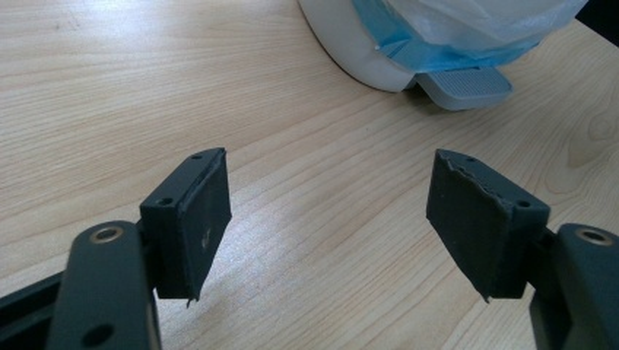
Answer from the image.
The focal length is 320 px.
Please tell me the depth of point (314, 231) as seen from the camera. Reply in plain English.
Point (314, 231) lies at roughly 16.5 cm from the camera.

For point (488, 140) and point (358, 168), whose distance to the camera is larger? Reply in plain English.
Checking point (488, 140) against point (358, 168), the farther from the camera turns out to be point (488, 140).

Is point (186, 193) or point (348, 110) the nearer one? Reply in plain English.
Comparing how far point (186, 193) and point (348, 110) are from the camera, the nearer is point (186, 193).

